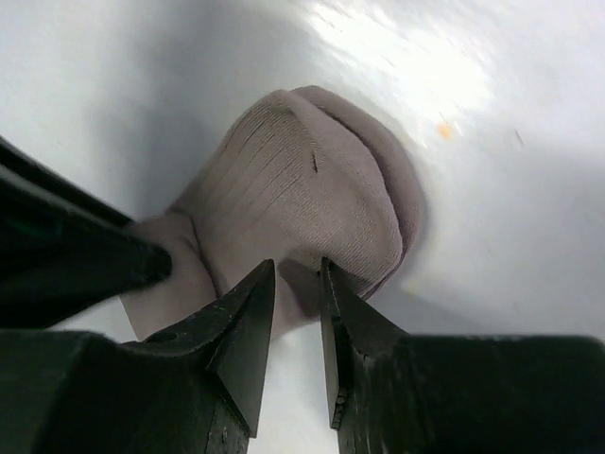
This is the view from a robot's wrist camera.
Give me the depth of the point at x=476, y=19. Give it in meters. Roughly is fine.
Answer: 0.11m from the camera.
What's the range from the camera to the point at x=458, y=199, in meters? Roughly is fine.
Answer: About 0.12m.
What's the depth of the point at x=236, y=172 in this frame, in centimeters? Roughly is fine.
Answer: It's 16cm away.
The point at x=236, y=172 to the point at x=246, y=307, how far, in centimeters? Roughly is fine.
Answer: Straight line: 8cm.
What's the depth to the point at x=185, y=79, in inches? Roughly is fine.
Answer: Roughly 6in from the viewpoint.
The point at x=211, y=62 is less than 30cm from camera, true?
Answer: yes
